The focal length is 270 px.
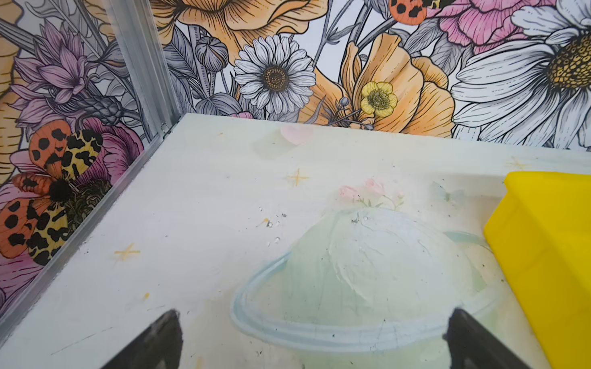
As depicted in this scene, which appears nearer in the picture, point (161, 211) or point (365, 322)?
point (365, 322)

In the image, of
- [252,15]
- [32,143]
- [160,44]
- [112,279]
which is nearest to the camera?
[112,279]

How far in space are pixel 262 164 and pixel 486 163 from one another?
328 millimetres

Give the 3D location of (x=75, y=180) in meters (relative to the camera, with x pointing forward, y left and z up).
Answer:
(0.350, 0.261, 0.005)

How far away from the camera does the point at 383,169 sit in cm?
36.9

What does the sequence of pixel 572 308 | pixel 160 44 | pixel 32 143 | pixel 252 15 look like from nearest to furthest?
1. pixel 572 308
2. pixel 32 143
3. pixel 252 15
4. pixel 160 44

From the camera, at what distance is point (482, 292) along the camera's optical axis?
24.6cm

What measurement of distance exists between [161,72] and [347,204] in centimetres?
35.1

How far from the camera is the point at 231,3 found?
372 mm

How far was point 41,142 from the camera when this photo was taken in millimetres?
303

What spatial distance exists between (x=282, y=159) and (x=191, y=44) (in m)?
0.218

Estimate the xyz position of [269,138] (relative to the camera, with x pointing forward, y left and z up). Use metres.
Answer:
(0.419, 0.038, 0.067)

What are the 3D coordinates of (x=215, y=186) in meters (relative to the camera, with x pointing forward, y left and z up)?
(0.345, 0.097, -0.002)

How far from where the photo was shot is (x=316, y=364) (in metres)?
0.212

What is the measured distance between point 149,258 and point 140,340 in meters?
0.218

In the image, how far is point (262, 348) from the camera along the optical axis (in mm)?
221

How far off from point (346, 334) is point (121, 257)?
0.725 ft

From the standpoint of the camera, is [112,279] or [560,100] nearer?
[112,279]

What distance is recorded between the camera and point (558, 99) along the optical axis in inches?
14.89

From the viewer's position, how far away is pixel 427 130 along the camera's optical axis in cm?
44.7

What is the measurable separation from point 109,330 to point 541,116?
604mm

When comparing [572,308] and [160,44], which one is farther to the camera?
[160,44]

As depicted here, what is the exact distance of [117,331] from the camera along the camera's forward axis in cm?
23.2
